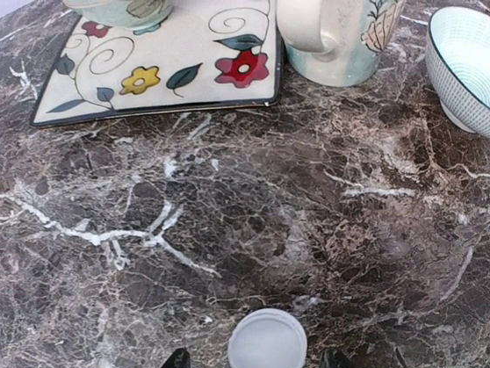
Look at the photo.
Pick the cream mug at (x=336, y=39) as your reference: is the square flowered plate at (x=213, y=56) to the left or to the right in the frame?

left

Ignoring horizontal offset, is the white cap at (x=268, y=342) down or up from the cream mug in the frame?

down

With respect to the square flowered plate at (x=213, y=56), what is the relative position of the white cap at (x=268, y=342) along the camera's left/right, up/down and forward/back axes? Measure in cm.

right: 3.7 centimeters, down: 16.6 centimeters, back: 10.3 centimeters

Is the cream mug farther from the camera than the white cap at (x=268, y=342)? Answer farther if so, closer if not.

farther

